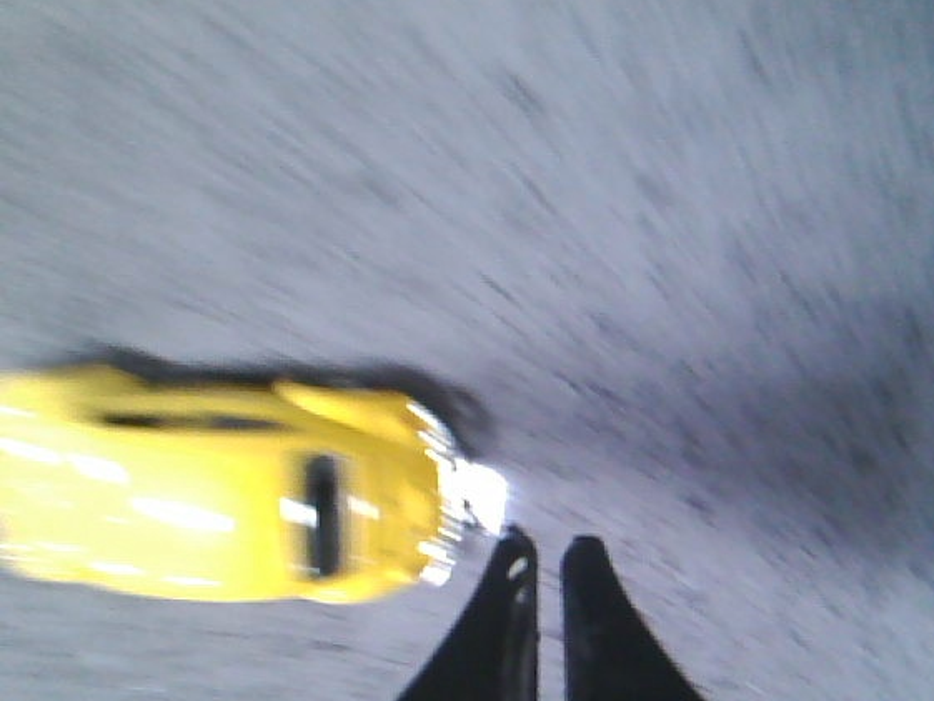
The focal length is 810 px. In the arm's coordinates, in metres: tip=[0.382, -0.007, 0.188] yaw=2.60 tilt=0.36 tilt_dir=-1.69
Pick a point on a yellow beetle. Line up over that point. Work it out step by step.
Yellow beetle: pixel (278, 487)
Spot straight below the gripper: (588, 499)
Gap right in the picture ~ -0.064 m
Gap up in the picture ~ 0.008 m
Picture right, in the arm's axes = (cos(yaw), sin(yaw)) = (cos(2.60), sin(2.60)) = (-0.857, 0.516)
Picture up, in the arm's axes = (-sin(yaw), cos(yaw)) = (-0.516, -0.857)
Move = gap right * picture right + gap up * picture up = -0.064 * (-0.857, 0.516) + 0.008 * (-0.516, -0.857) = (0.051, -0.040) m
New position = tip + move = (0.382, -0.007) + (0.051, -0.040) = (0.433, -0.047) m
Distance to move = sqrt(0.051**2 + (-0.040)**2) = 0.065 m
Lined up to begin with (within 0.02 m)? 0.065 >= 0.02, so no
